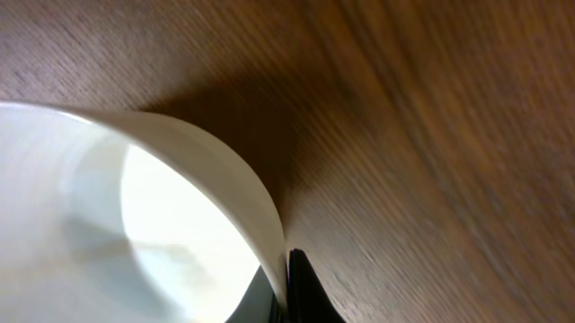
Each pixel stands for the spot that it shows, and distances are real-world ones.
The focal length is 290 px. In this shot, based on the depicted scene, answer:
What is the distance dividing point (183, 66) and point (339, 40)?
5.3 centimetres

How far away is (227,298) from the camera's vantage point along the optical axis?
0.413 feet

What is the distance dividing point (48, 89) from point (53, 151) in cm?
2.4

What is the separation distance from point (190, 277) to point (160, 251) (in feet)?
0.057

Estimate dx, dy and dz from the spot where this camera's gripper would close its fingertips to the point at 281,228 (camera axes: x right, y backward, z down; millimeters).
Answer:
(-2, -20, -8)

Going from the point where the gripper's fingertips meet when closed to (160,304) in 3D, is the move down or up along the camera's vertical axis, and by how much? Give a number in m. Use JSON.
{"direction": "down", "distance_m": 0.029}

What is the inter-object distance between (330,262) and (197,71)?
91mm

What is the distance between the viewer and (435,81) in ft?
0.303

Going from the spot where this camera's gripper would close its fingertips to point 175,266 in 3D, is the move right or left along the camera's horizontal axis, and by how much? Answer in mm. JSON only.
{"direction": "left", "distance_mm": 48}

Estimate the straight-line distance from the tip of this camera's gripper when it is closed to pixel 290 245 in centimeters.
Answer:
2.6

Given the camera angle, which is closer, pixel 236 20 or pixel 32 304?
pixel 236 20

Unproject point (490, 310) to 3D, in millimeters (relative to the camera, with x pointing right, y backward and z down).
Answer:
(85, -122, 63)

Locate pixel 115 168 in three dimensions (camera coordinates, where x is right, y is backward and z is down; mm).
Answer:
(-67, -113, 2)

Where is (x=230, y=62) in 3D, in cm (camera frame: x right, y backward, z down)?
(-2.0, -9.8, -3.4)

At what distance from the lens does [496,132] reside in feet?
0.314

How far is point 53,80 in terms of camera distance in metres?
0.107

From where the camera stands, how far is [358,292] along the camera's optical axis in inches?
4.96

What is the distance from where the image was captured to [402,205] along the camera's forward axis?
10.9 cm

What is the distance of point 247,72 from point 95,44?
0.055 metres

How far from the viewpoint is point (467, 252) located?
0.113 metres

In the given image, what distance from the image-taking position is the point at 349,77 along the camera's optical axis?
9.5cm

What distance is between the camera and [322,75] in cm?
9.6
